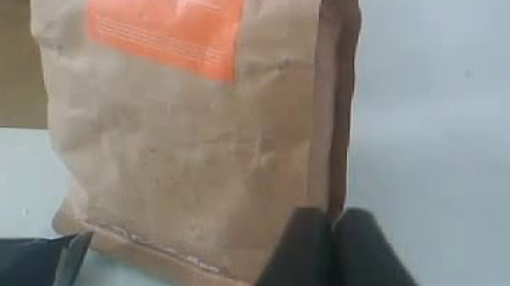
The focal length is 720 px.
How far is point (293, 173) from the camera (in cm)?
27.9
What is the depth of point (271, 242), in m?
0.30
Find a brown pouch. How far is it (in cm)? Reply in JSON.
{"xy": [197, 3], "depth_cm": 26.5}
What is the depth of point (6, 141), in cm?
41.2
